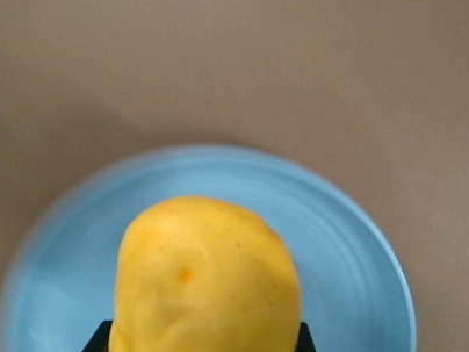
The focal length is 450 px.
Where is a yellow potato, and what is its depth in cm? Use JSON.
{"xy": [203, 338], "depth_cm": 12.0}
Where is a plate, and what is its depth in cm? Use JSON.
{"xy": [59, 286], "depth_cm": 22.1}
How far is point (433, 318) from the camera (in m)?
0.24
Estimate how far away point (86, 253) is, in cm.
21.9
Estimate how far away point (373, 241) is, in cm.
21.5
